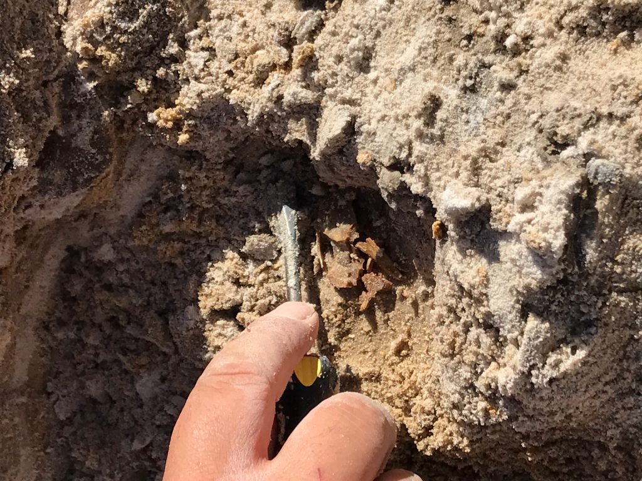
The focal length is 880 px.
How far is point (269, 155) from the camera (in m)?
0.276
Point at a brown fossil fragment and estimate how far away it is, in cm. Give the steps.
Position in the image: (378, 258)
Opposite edges: (363, 242), (400, 278)
Apparent size = √((400 − 363)² + (278 − 242)²) = 52 px
Real size ≈ 1.6 cm
Depth = focal length × real size / apparent size = 880 × 1.6 / 52 = 27.1 cm
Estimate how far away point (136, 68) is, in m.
0.262
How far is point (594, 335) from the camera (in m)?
0.221
